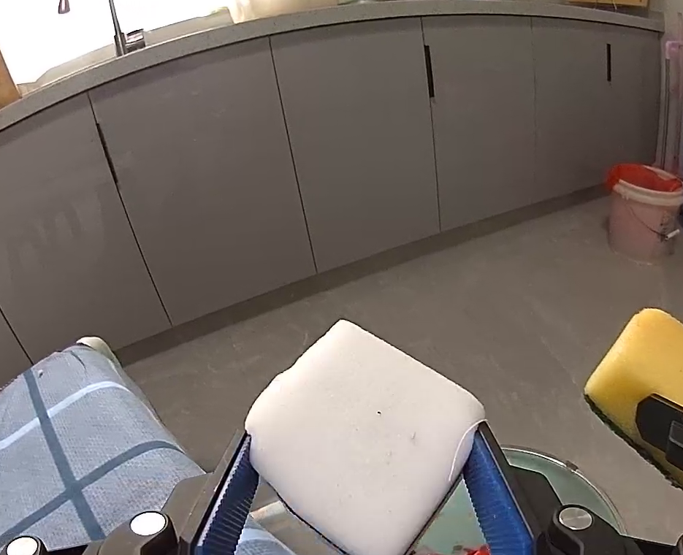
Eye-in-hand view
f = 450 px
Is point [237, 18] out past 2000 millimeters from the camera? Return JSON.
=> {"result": false}
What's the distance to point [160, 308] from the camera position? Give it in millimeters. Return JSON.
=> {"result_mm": 1119}
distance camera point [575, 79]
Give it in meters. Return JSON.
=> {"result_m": 1.288}
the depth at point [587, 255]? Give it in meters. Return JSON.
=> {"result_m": 1.283}
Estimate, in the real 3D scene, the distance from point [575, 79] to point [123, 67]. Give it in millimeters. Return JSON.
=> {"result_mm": 1355}
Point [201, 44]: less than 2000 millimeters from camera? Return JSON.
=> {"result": true}
